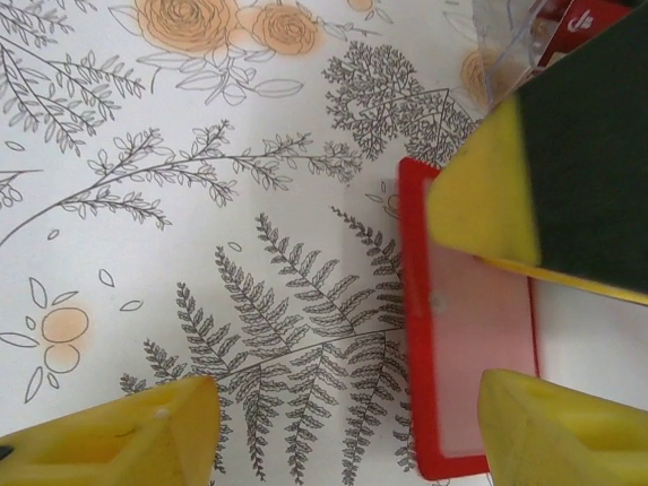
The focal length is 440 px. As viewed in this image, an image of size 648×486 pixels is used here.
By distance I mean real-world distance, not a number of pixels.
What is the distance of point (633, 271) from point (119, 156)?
0.156 m

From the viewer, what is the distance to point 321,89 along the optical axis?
0.188 m

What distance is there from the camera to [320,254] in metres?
0.168

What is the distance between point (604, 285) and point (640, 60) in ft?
0.130

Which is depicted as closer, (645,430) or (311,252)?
(645,430)

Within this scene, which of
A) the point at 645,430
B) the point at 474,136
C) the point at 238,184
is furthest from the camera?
the point at 238,184

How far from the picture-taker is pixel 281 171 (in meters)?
0.173

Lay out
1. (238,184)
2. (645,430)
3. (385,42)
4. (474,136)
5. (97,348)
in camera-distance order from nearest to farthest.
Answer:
(645,430), (474,136), (97,348), (238,184), (385,42)

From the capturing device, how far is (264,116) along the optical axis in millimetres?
177

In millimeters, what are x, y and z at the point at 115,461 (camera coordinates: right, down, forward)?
(-29, 30, 62)

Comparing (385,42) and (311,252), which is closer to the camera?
(311,252)

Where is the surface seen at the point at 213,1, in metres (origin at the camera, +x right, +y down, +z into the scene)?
(-0.047, -0.102, 0.185)

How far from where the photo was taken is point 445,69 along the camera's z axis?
20.9cm

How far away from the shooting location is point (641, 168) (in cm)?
7.2

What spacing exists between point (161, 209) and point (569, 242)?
5.11 inches

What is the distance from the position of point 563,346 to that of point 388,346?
0.081 meters

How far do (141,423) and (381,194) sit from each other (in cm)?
13.1

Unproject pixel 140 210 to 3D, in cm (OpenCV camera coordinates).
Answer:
(-6.4, -1.1, 15.5)

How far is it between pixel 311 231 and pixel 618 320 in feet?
0.483

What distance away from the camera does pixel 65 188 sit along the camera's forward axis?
151mm

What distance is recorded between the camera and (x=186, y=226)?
0.518 feet

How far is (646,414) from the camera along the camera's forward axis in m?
0.069
